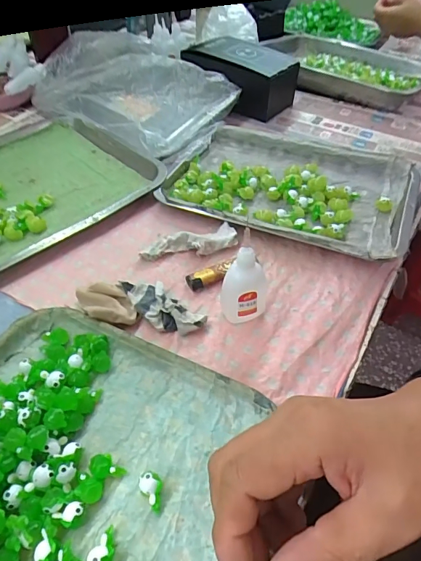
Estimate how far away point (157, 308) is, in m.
0.390
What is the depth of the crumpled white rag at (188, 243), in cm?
46.6
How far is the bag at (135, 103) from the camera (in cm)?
63.9
